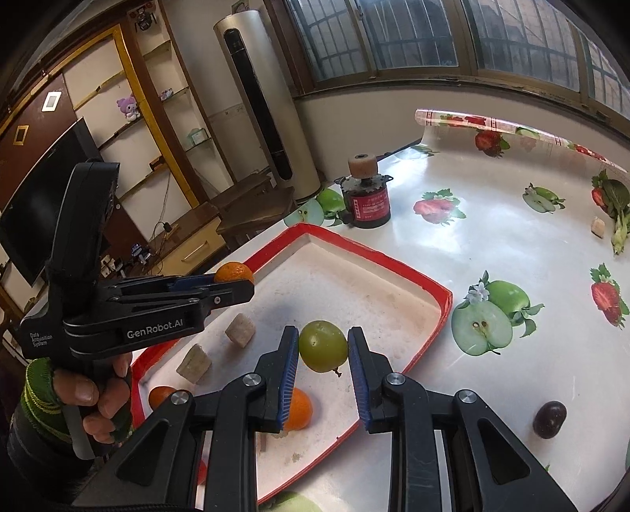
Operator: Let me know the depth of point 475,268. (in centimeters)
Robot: About 21.3 cm from the camera.
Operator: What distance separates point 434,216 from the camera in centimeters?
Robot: 28.5 cm, roughly.
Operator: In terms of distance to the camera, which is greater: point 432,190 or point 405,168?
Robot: Probably point 405,168.
